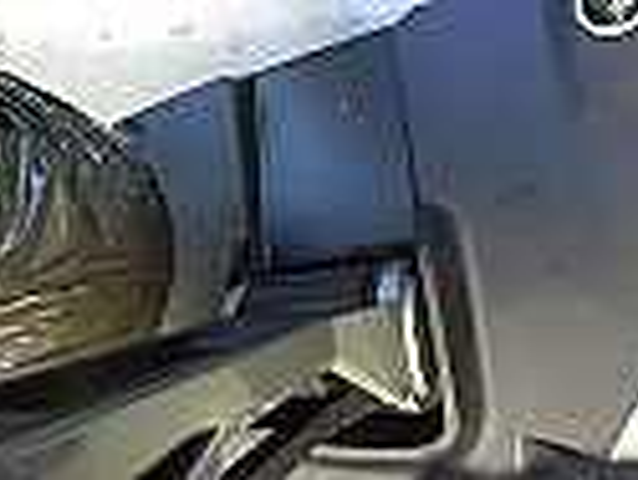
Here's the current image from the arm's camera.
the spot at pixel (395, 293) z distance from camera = 15.2 in
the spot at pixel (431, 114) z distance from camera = 16.9 in
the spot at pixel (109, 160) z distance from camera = 12.9 in
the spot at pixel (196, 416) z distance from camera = 7.0 in
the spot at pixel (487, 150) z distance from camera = 16.3 in
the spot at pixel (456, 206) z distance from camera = 16.6 in
